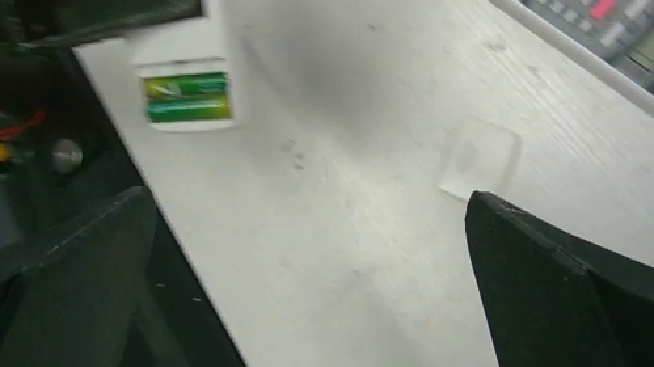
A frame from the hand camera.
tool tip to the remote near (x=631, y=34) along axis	13 cm.
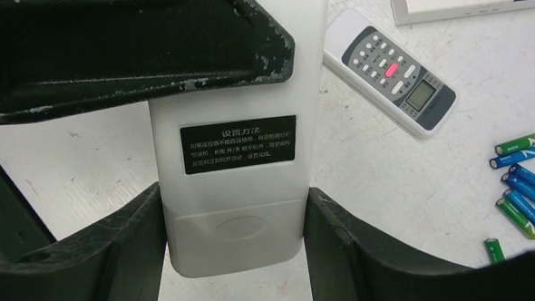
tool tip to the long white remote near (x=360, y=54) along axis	18 cm.
